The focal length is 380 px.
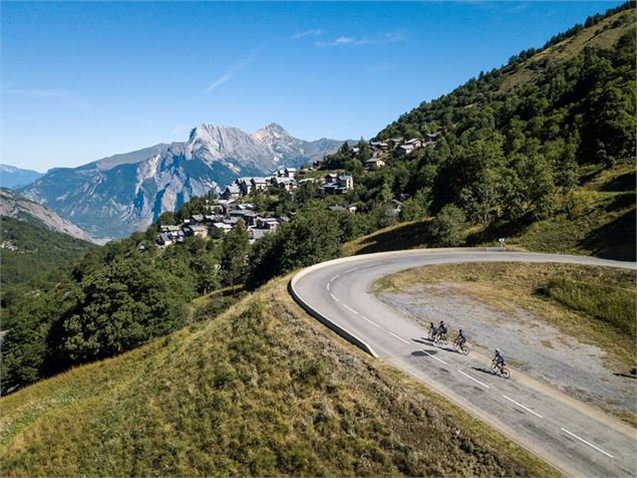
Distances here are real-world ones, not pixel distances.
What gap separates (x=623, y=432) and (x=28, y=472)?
98.5 ft

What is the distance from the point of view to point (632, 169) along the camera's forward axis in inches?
2244

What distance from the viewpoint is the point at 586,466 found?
15.2 metres

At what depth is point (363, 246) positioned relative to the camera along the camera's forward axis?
2982 inches

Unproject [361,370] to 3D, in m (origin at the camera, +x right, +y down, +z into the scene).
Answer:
(2.51, 7.61, 21.88)

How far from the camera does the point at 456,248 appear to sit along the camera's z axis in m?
53.2

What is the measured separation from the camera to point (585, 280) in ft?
113

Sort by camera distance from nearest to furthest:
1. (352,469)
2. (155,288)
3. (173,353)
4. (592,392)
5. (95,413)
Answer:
(352,469) → (592,392) → (95,413) → (173,353) → (155,288)

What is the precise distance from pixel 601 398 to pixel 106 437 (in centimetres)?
2729

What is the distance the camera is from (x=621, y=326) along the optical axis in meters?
27.4

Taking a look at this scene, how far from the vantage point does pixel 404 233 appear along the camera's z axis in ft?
237

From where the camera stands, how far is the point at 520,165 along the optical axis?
70188 mm

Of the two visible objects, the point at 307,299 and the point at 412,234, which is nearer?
the point at 307,299

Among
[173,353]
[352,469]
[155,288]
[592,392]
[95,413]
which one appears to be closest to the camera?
[352,469]

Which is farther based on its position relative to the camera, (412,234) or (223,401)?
(412,234)

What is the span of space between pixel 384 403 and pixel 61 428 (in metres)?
20.4

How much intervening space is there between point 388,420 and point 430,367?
566cm

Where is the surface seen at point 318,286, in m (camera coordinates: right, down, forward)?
(0.00, 4.85, 38.25)

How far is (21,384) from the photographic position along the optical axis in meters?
55.3

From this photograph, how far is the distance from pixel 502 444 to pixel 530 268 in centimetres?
2776

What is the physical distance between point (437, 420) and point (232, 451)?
33.1 feet

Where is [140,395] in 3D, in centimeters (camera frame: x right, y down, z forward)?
(-1188, 1044, 2517)

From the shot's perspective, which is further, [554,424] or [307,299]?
[307,299]
